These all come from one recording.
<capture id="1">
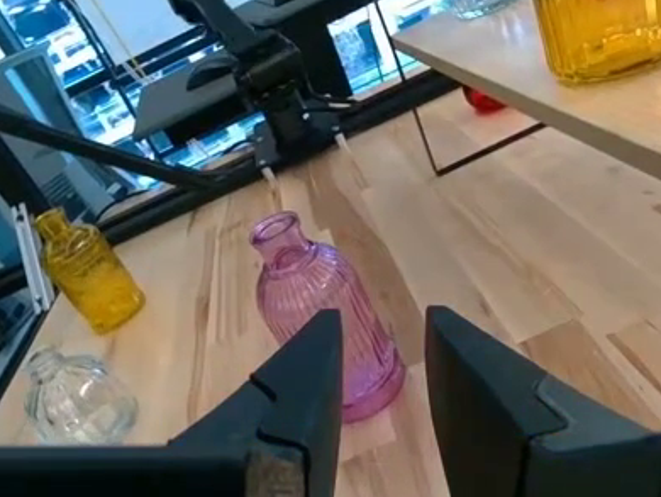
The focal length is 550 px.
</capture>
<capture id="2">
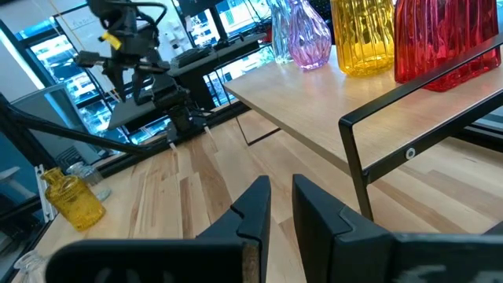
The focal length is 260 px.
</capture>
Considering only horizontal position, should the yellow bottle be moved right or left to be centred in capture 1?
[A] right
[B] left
A
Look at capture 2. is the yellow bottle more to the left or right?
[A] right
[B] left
B
